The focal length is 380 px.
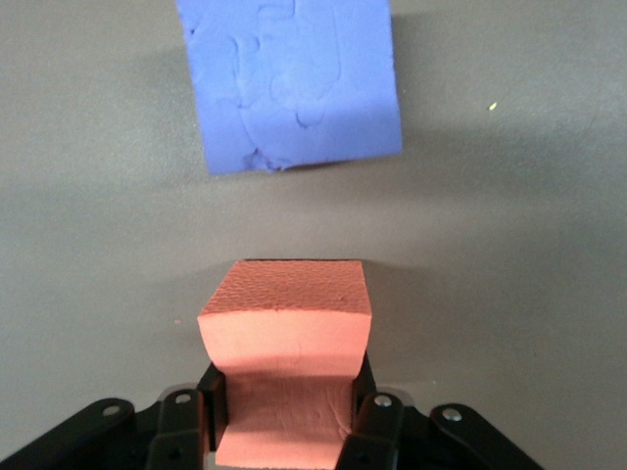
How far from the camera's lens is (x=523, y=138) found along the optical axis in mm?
168

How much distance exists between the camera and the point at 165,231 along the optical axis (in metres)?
0.19

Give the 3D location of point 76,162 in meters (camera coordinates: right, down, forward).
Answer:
(-0.117, -0.038, 0.184)

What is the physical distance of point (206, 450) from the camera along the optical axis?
3.73 inches

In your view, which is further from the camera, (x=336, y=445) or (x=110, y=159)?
(x=110, y=159)

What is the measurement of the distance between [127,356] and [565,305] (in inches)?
8.99

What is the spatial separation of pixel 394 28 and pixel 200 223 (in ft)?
0.41

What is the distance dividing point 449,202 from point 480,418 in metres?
0.10

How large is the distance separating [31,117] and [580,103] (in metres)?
0.25

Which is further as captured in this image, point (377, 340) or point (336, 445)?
point (377, 340)

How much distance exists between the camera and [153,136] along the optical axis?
178 millimetres

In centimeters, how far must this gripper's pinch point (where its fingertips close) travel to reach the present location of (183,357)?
7.3

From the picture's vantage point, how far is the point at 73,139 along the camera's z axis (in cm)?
18.1

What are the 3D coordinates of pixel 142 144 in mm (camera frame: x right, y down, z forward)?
(-83, -45, 180)

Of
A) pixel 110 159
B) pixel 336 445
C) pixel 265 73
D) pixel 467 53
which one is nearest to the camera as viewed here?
pixel 265 73

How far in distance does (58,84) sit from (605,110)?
0.25 meters

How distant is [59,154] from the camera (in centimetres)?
18.3

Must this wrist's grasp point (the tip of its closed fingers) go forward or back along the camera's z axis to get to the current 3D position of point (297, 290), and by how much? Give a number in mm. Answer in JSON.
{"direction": "back", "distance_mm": 20}

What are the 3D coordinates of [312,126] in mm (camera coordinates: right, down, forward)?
(-1, -34, 116)

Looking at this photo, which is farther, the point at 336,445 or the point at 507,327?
the point at 507,327

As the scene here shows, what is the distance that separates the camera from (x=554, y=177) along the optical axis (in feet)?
0.56

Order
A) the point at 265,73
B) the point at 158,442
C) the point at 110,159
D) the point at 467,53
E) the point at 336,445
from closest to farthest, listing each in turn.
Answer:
1. the point at 158,442
2. the point at 265,73
3. the point at 336,445
4. the point at 467,53
5. the point at 110,159

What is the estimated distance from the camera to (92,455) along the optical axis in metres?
0.10

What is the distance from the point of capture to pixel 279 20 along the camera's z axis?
108 millimetres

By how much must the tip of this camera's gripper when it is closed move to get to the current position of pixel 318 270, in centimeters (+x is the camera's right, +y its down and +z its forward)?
(1.1, -4.8, 0.4)

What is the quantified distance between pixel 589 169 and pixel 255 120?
0.495 ft

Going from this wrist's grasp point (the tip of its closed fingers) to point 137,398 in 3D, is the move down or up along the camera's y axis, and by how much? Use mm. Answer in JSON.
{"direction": "down", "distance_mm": 27}
